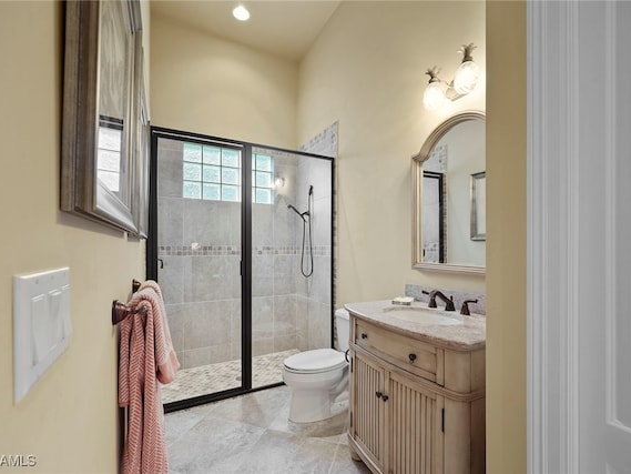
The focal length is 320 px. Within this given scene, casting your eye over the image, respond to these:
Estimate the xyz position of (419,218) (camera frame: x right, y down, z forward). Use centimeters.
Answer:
(65, -12, 197)

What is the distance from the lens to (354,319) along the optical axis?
5.67 ft

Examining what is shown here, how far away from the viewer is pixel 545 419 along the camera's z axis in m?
0.69

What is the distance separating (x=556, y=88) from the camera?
672 mm

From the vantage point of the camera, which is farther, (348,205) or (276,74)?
(276,74)

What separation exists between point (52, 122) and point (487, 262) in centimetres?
91

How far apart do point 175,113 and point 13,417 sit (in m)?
3.11

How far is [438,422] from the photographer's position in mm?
1213

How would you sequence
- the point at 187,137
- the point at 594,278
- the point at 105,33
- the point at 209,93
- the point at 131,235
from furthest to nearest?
1. the point at 209,93
2. the point at 187,137
3. the point at 131,235
4. the point at 594,278
5. the point at 105,33

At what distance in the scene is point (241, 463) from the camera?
5.62 ft

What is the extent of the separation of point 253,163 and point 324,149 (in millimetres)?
715

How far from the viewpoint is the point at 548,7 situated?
0.68m

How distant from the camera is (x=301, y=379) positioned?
2.06 metres

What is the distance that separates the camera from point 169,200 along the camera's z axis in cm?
259

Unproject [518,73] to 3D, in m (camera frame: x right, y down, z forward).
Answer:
(0.47, -0.38, 0.74)

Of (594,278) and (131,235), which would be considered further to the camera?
(131,235)

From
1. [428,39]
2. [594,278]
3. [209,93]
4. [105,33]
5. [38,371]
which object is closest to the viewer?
[38,371]

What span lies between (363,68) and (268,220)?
1496mm

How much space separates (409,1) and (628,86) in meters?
1.83

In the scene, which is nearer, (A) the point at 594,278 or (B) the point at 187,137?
(A) the point at 594,278

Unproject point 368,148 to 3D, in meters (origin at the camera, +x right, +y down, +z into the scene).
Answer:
(0.41, -0.68, 2.43)

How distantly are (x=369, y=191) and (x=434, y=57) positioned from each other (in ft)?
3.10

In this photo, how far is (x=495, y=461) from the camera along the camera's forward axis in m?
0.80
